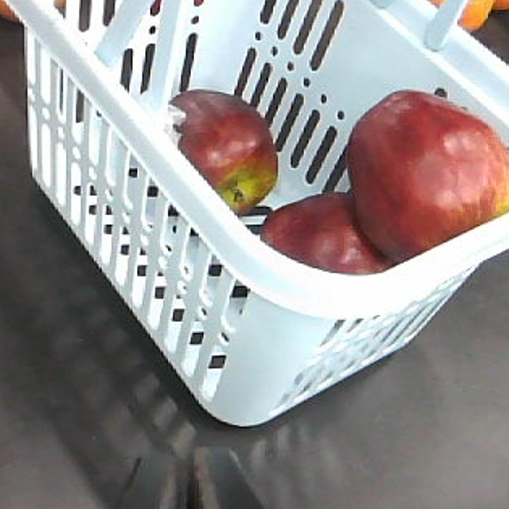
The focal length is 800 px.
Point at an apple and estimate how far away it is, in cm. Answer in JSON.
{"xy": [432, 172], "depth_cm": 35.4}
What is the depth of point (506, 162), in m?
0.356
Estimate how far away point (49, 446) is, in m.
0.405
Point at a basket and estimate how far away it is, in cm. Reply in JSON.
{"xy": [312, 41], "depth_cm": 48.2}
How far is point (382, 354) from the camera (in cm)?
45.8
